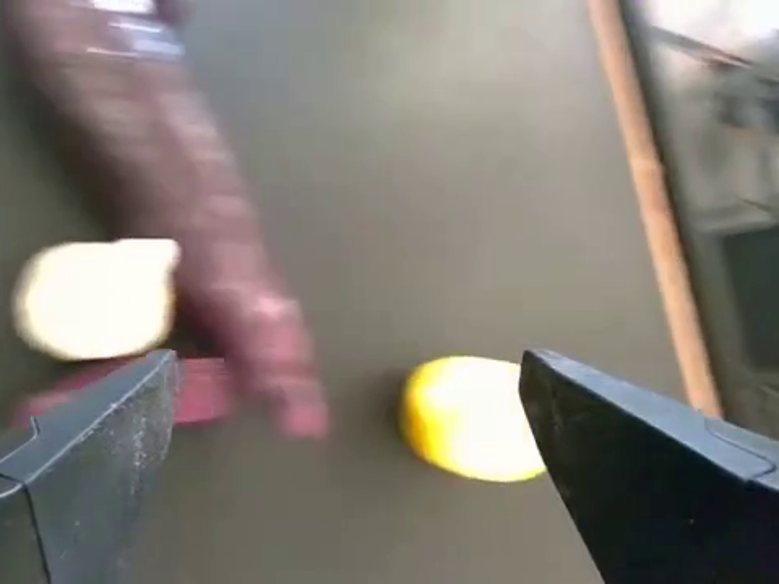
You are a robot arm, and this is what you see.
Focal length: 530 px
**In top-left-origin pixel coordinates, would checking whether the y of the white garlic bulb near 96,300 is below the y of the dark purple eggplant near 177,211 numerically return true?**
No.

**In a NumPy image array indexed as img[row, col] with row 0 at the top, is the row index of the white garlic bulb near 96,300 larger than that of the dark purple eggplant near 177,211?**
Yes.

